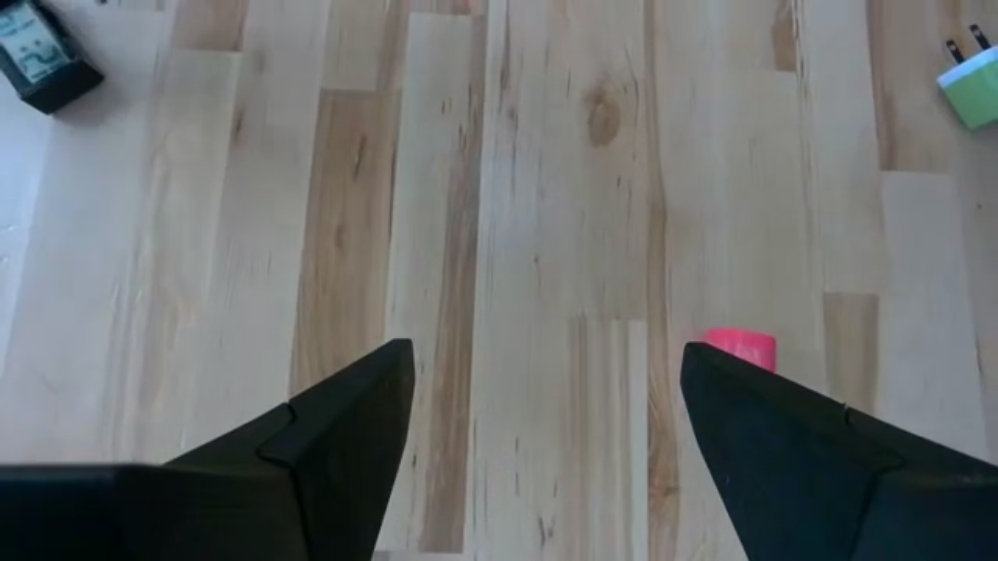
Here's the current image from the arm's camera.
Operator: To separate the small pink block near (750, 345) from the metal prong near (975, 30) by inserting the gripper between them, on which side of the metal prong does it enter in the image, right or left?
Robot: Left
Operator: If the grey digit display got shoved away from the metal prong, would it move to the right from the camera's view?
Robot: No
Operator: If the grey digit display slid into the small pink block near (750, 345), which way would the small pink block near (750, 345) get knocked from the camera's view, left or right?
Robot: Right
